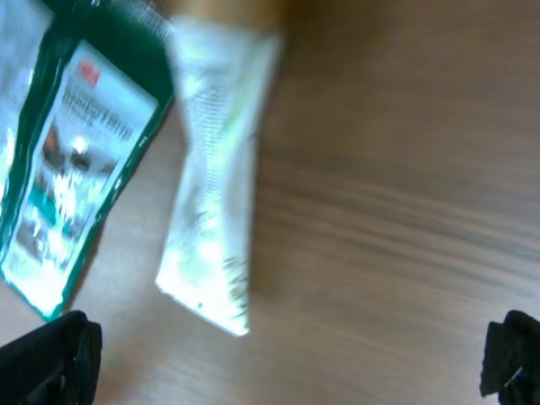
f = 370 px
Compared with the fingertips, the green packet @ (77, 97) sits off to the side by 12.6 cm left.
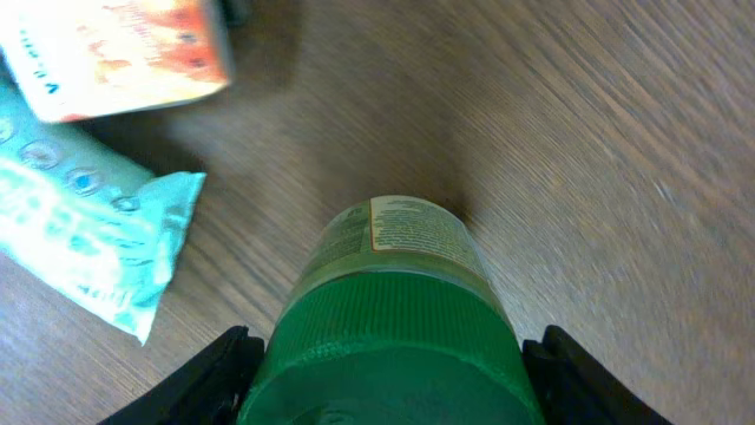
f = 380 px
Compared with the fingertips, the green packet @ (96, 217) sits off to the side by 10.6 cm left.
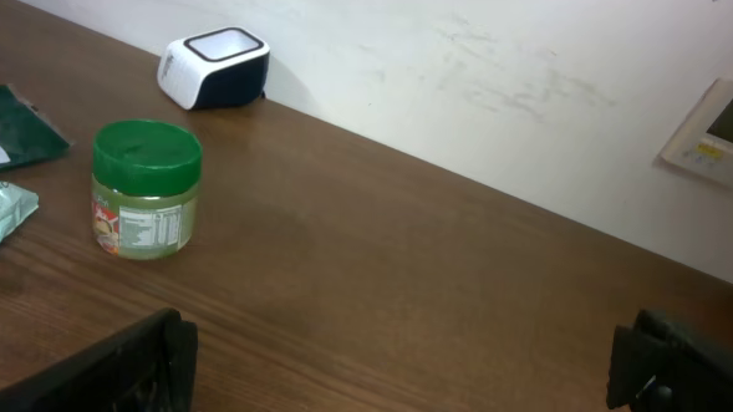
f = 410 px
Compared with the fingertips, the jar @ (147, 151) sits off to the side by 15.9 cm left.
